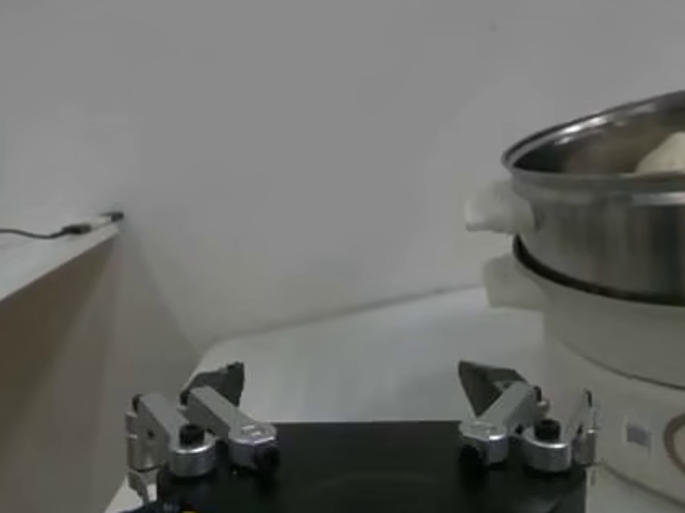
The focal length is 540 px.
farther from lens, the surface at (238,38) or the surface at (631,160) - The surface at (238,38)
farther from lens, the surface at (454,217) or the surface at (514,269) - The surface at (454,217)
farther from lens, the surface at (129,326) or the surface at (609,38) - The surface at (129,326)
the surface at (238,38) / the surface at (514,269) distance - 46.6 centimeters
